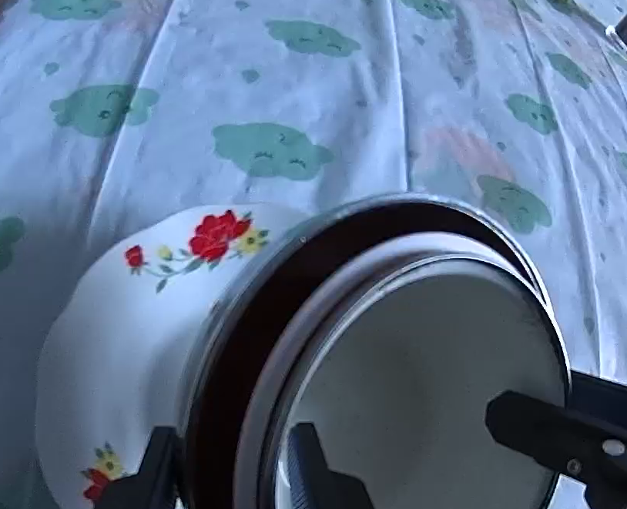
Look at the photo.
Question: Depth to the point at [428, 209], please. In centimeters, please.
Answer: Roughly 11.8 centimeters from the viewpoint.

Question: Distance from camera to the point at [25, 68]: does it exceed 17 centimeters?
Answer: yes

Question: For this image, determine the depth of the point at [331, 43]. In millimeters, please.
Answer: Roughly 341 millimeters.

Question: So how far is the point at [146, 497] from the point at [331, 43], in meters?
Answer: That's roughly 0.340 meters.

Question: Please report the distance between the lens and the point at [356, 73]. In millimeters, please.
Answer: It's about 333 millimeters away.

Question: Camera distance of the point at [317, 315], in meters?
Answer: Around 0.097 meters.

